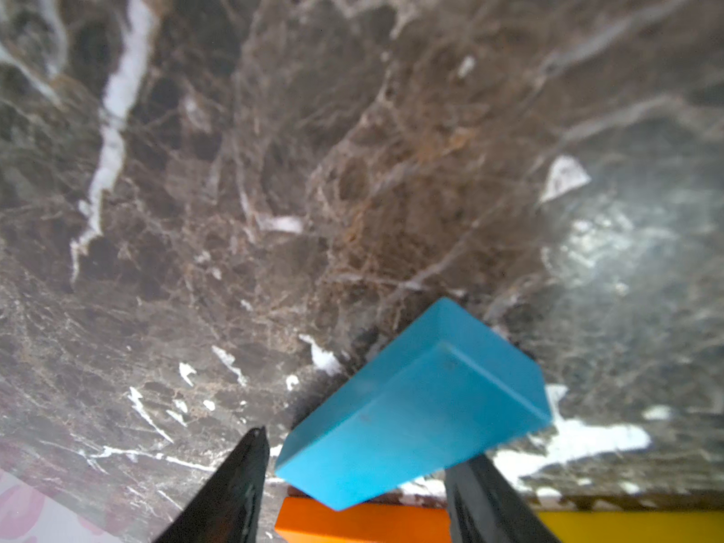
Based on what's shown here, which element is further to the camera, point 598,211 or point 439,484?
point 439,484

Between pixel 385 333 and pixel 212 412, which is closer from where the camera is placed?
pixel 385 333

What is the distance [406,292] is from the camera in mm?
71

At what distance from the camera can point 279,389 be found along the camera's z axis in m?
0.106

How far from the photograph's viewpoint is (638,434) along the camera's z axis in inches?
3.09

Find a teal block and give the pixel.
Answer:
(417, 404)

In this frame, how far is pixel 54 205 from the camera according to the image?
0.274 ft

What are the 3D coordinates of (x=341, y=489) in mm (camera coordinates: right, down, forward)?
(-7, 68, 101)

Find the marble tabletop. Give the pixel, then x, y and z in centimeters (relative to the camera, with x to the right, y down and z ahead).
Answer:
[345,187], at (-0.3, -1.6, 6.1)

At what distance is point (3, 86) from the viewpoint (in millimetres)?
67

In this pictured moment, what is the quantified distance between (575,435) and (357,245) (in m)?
0.077

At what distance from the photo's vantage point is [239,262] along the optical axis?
3.09 inches

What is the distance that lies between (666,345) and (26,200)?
164 mm

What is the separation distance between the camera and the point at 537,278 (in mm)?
62

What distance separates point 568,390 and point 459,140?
0.209 feet

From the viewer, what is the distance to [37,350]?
0.137m

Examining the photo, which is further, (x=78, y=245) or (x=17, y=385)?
(x=17, y=385)

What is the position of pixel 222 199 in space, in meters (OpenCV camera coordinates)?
(-0.032, -0.016, 0.069)

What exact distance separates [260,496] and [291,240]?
71mm
